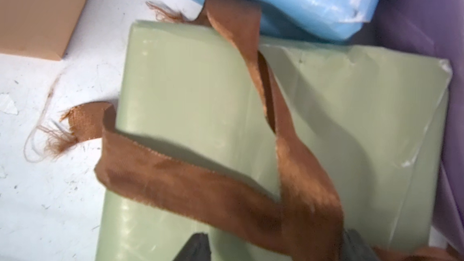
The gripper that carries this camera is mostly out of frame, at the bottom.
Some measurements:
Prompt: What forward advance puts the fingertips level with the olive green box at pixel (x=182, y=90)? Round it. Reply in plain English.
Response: About 3 cm.

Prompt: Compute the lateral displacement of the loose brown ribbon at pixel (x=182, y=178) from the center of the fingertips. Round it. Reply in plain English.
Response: Maybe 3 cm left.

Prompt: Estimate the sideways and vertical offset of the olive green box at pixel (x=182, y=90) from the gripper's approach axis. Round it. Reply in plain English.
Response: Move the gripper 3 cm left and 4 cm up.

